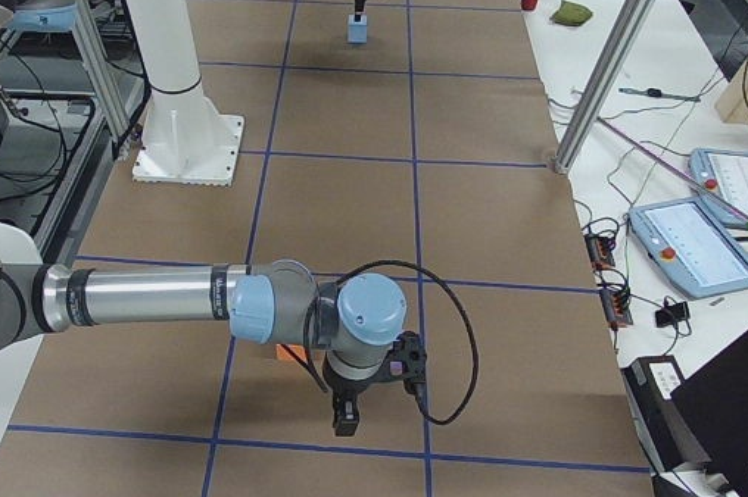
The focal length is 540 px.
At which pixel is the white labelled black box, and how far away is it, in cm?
(651, 384), 113.2 cm
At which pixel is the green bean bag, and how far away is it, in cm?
(570, 13), 203.5 cm
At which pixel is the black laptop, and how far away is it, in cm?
(736, 406), 86.9 cm
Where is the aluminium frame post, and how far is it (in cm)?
(625, 49), 113.5 cm
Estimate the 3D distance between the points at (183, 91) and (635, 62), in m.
1.59
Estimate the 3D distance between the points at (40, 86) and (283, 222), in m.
2.49
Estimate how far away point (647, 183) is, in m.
1.56
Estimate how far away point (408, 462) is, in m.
1.00
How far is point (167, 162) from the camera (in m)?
1.43
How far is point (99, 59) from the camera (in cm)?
126.0
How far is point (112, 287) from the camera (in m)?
0.72
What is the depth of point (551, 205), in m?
1.36
